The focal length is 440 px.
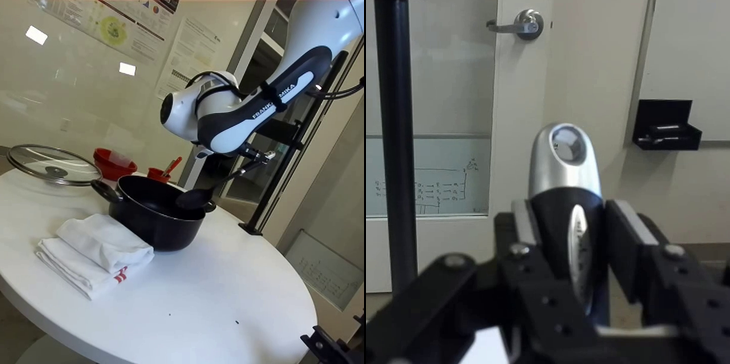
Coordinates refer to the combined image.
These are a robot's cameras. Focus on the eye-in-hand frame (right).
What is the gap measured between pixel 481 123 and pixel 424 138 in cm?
22.8

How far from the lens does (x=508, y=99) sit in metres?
1.50

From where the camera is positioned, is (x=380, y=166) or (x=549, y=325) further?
(x=380, y=166)

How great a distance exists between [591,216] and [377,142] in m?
1.58

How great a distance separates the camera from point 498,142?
61.60 inches

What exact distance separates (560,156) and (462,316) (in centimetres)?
8.3

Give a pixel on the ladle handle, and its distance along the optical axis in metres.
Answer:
[560,227], 0.156 metres

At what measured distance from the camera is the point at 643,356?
0.311 ft

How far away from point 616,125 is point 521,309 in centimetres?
171.6

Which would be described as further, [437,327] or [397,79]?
[397,79]

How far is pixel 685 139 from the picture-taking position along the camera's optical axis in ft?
6.03

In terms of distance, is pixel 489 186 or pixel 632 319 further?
pixel 632 319

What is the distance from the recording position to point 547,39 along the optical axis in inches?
57.00

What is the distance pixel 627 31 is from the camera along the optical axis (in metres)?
1.61

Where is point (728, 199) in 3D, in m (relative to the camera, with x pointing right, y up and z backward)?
(0.785, -0.075, -2.073)

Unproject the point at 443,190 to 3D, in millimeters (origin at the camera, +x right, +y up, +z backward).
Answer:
(-419, -32, -1726)

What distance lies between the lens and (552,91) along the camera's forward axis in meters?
1.65

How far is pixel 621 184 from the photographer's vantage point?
1.92 m
